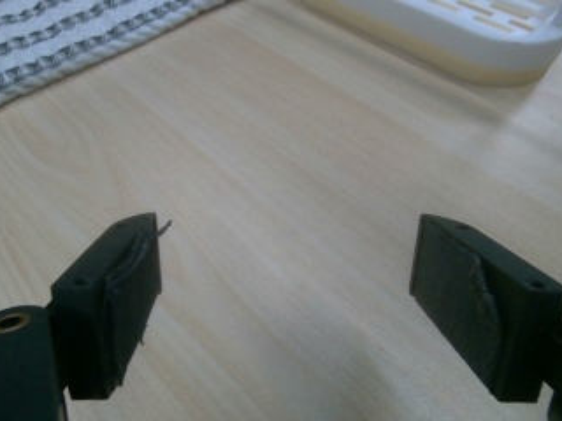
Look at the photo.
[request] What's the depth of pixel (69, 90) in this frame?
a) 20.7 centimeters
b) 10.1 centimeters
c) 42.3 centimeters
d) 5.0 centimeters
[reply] a
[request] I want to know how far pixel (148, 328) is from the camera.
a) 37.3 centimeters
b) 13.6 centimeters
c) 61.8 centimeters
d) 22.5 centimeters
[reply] b
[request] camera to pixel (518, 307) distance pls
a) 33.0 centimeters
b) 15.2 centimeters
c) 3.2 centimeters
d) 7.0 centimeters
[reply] d
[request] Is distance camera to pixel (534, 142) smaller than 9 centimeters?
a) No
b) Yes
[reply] a
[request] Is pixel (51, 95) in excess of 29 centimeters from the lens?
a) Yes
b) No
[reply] b
